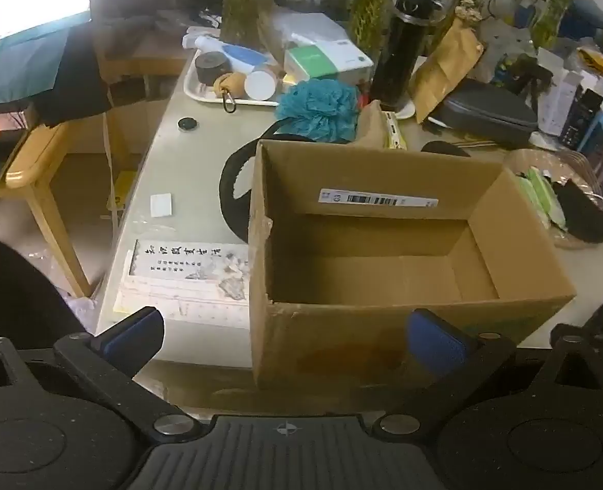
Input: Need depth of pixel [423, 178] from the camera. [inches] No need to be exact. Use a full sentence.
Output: The range from the camera to pixel [423, 178] is 14 inches.
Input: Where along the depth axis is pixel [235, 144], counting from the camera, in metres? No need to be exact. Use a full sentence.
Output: In camera coordinates, pixel [235, 144] has a depth of 0.57 metres.
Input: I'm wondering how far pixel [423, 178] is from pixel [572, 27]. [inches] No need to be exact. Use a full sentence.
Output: Pixel [572, 27] and pixel [423, 178] sit about 46 inches from each other.
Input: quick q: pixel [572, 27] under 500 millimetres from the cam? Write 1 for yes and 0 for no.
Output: 0
